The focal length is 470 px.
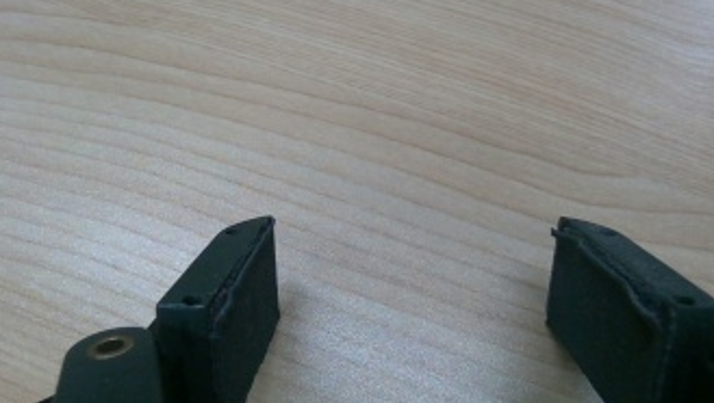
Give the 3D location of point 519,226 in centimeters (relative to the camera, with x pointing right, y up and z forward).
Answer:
(4.1, -0.6, 11.7)

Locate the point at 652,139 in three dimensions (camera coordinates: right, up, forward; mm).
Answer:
(83, 17, 130)

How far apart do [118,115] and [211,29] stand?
4.4 centimetres

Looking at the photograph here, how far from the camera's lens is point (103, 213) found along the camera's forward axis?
0.406 ft

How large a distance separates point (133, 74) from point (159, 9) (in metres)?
0.032

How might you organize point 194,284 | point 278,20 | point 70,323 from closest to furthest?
1. point 194,284
2. point 70,323
3. point 278,20

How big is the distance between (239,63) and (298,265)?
73 millimetres

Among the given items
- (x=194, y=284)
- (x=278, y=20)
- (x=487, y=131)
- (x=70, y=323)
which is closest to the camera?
(x=194, y=284)

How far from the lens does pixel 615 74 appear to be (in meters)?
0.144

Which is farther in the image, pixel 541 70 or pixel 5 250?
pixel 541 70

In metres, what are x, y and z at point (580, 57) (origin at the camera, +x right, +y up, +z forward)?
(0.071, 0.046, 0.149)

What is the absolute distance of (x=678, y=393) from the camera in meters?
0.062

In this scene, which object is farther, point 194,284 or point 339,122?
point 339,122

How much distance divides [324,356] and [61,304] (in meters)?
0.063

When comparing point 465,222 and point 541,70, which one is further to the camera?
point 541,70

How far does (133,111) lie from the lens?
5.60 inches

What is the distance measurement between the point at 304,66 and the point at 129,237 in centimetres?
7.2

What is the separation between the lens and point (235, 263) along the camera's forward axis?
0.236ft

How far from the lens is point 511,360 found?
100 mm

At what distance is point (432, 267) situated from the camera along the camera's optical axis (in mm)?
113

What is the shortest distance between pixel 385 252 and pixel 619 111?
0.083 m

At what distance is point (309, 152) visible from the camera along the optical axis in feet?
0.434

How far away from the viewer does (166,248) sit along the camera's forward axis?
0.118 m
